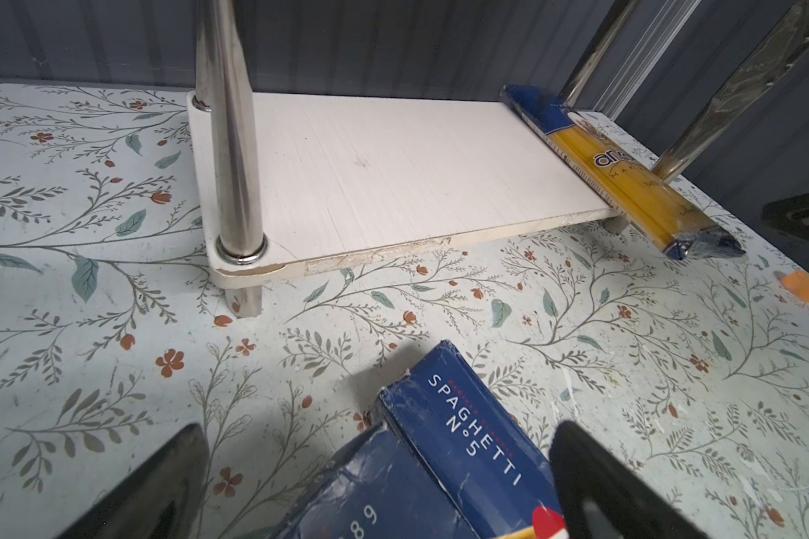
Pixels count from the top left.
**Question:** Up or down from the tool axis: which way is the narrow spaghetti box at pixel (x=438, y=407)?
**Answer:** Down

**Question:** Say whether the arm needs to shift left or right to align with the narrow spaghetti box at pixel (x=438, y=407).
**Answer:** Right

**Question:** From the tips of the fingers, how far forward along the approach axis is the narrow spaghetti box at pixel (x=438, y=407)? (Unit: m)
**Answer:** 0.084 meters

